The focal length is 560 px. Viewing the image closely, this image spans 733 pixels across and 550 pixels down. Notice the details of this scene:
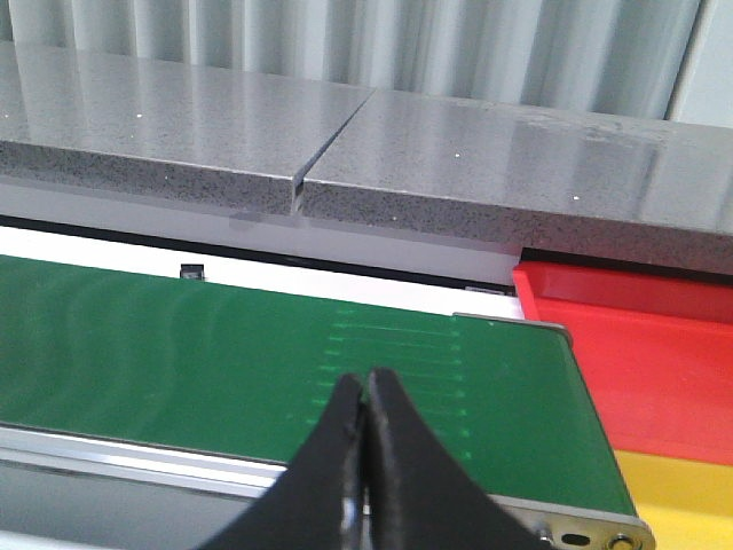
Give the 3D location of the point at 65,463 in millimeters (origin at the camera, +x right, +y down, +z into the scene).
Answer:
(-135, 92, 259)

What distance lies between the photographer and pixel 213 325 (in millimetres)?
340

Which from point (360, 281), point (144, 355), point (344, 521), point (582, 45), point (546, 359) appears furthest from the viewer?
point (582, 45)

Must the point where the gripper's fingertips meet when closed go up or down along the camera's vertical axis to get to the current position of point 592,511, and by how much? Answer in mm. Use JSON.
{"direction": "down", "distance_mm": 73}

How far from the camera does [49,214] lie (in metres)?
0.595

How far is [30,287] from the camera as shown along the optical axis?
36.1cm

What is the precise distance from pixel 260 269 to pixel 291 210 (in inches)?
2.73

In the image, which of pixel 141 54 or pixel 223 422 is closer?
pixel 223 422

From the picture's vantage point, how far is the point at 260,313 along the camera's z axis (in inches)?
14.09

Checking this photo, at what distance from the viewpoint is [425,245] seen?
55.2cm

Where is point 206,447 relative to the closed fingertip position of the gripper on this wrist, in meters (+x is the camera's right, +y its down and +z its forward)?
(-0.073, 0.052, 0.139)

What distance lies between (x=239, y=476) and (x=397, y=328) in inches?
5.53

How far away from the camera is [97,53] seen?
1.030 m

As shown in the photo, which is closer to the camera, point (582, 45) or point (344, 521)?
point (344, 521)

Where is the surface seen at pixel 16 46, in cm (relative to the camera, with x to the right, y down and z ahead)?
(-62.9, -39.1, 103.2)

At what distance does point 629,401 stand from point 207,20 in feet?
2.869

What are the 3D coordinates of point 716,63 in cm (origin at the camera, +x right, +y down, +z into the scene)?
(57.6, -32.2, 92.6)

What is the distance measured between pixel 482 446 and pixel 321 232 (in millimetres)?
328

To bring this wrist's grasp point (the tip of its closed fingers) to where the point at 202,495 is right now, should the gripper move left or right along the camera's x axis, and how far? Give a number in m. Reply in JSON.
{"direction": "left", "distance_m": 0.076}

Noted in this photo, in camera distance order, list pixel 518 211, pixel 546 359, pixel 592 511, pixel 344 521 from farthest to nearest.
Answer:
pixel 518 211 > pixel 546 359 > pixel 592 511 > pixel 344 521

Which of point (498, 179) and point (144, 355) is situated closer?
point (144, 355)

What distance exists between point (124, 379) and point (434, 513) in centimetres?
26.1

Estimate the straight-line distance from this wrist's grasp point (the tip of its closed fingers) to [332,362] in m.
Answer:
0.205

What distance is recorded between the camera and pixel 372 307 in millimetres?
376

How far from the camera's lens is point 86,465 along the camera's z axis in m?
0.258

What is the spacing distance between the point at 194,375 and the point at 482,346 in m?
0.170

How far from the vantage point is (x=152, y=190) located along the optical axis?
0.550 metres
